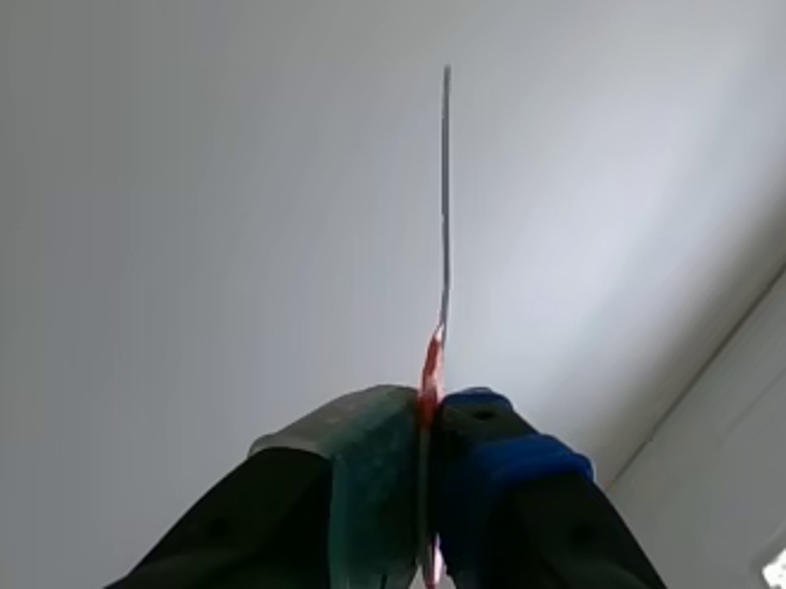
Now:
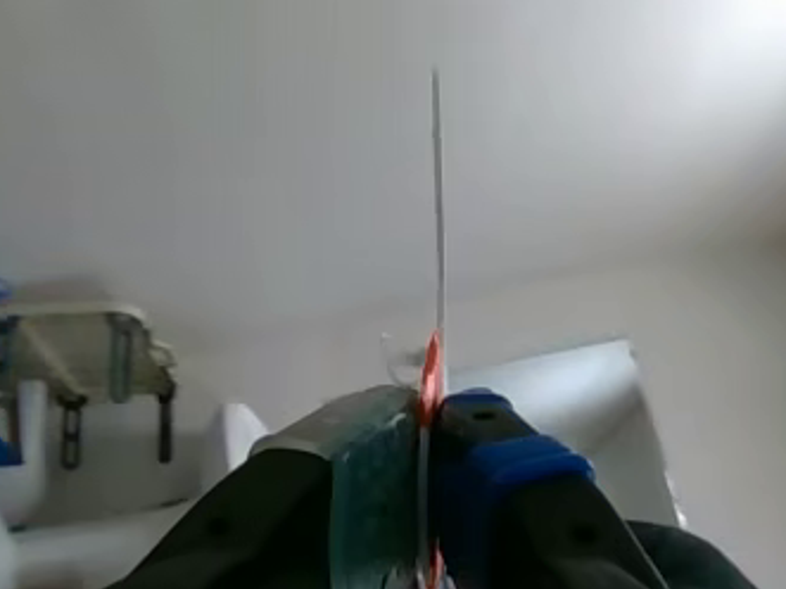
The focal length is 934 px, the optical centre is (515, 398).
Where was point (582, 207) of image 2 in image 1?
hidden
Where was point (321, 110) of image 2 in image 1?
[68, 421]
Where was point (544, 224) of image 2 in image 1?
hidden
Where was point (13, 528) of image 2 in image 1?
out of view
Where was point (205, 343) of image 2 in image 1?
out of view
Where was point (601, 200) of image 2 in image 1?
hidden
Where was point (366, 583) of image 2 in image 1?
on the gripper
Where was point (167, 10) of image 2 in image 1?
out of view
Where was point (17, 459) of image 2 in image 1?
out of view
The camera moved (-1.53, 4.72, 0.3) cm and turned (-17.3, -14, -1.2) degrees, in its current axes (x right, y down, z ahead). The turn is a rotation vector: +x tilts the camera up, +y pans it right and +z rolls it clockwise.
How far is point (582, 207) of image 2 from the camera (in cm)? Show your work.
Same point in image 1: hidden, so can't triangulate
Depth: about 223.3 cm
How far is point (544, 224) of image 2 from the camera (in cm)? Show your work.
Same point in image 1: hidden, so can't triangulate
Depth: about 228.3 cm
